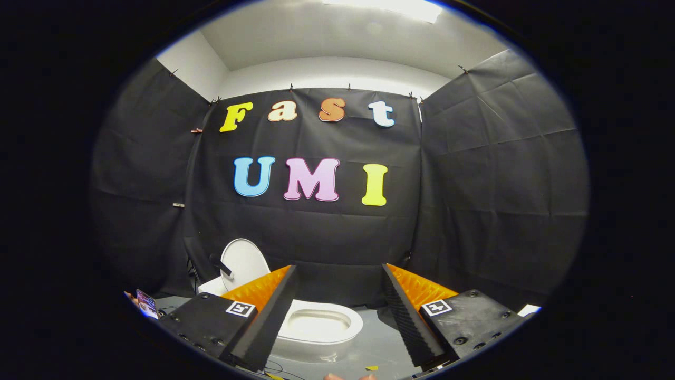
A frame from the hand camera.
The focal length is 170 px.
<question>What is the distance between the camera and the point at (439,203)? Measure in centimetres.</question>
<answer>93.1 cm</answer>
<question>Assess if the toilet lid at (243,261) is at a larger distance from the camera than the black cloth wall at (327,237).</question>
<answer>no</answer>
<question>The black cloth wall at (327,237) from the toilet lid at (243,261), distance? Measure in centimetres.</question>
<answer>61.4 cm</answer>
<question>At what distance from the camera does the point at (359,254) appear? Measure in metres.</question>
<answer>1.073 m</answer>
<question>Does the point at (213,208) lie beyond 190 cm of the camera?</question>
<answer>no</answer>
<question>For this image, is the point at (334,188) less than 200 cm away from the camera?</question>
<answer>yes</answer>
